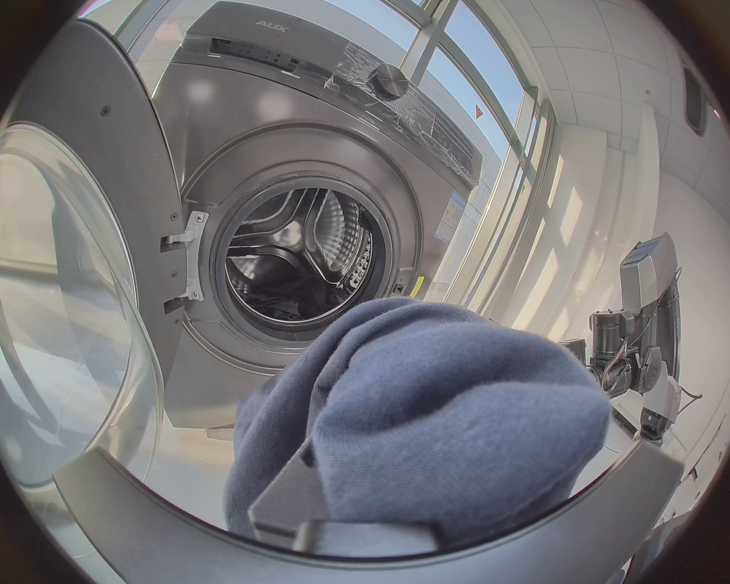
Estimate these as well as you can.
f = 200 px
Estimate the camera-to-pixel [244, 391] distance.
0.35 meters.
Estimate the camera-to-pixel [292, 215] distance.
0.50 meters.
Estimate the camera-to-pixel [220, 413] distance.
0.35 meters.
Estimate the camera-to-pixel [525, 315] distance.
1.90 meters.
